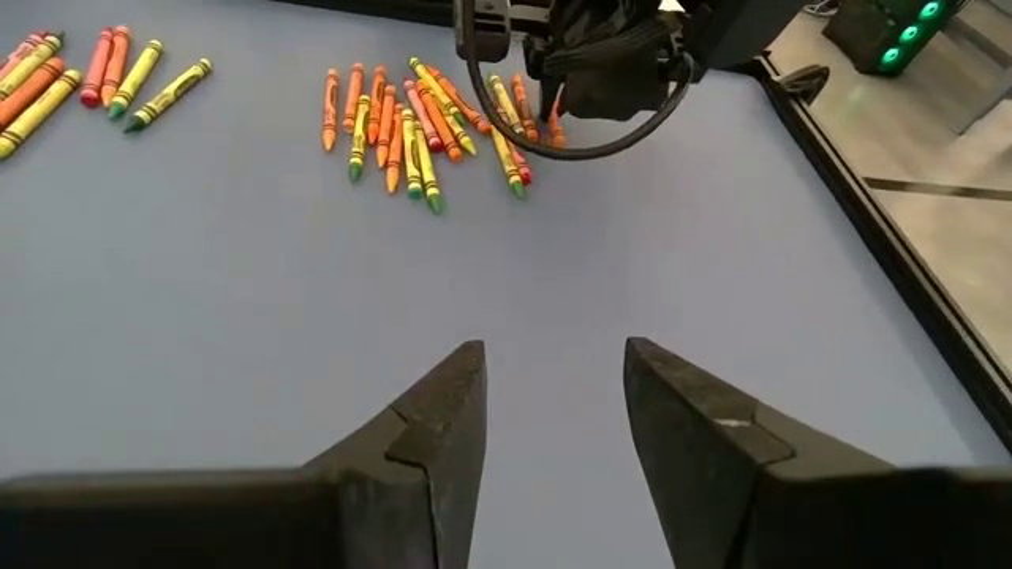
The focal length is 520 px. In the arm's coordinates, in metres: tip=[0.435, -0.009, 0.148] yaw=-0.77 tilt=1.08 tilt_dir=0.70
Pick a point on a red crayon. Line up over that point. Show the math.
Red crayon: at (100, 57)
Going straight down, the gripper lands at: (460, 547)
Gap right in the picture: about -0.271 m
Gap up in the picture: about 0.290 m
Picture right, in the arm's axes = (cos(yaw), sin(yaw)) = (cos(-0.77), sin(-0.77)) = (0.718, -0.696)
Picture up, in the arm's axes = (-sin(yaw), cos(yaw)) = (0.696, 0.718)
Move = gap right * picture right + gap up * picture up = -0.271 * (0.718, -0.696) + 0.290 * (0.696, 0.718) = (0.007, 0.397) m
New position = tip + move = (0.435, -0.009) + (0.007, 0.397) = (0.442, 0.388) m
Length of the move = sqrt(0.007^2 + 0.397^2) = 0.397 m
Lined up already (within 0.02 m)? 0.397 >= 0.02, so no
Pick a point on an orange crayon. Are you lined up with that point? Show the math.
Orange crayon: at (381, 70)
Going straight down, the gripper lands at: (460, 547)
Gap right in the picture: about -0.087 m
Gap up in the picture: about 0.341 m
Picture right, in the arm's axes = (cos(yaw), sin(yaw)) = (cos(-0.77), sin(-0.77)) = (0.718, -0.696)
Picture up, in the arm's axes = (-sin(yaw), cos(yaw)) = (0.696, 0.718)
Move = gap right * picture right + gap up * picture up = -0.087 * (0.718, -0.696) + 0.341 * (0.696, 0.718) = (0.175, 0.305) m
New position = tip + move = (0.435, -0.009) + (0.175, 0.305) = (0.610, 0.296) m
Length of the move = sqrt(0.175^2 + 0.305^2) = 0.352 m
Lined up (within 0.02 m)? 0.352 >= 0.02, so no
